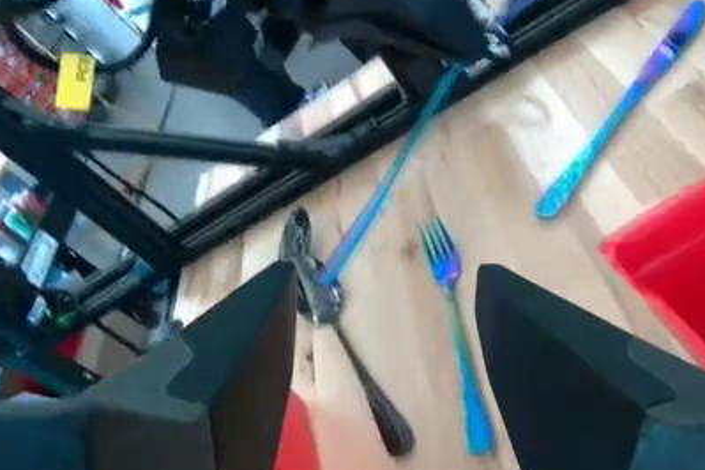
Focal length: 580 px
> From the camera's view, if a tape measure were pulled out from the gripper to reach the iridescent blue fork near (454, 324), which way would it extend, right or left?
Right.
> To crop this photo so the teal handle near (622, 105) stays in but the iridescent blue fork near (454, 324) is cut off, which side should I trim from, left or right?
Left.
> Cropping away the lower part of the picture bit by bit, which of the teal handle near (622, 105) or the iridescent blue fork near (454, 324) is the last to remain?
The teal handle.
